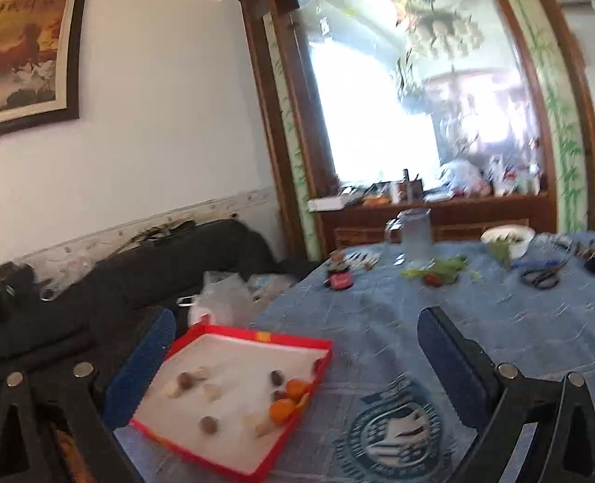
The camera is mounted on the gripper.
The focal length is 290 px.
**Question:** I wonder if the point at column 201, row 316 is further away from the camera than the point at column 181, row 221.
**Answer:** no

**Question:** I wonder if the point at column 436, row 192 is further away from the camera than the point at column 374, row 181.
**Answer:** no

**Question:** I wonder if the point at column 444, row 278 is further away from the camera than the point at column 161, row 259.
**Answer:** no

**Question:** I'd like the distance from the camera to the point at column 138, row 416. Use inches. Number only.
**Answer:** 11.4

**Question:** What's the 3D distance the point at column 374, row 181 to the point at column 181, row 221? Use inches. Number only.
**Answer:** 42.6

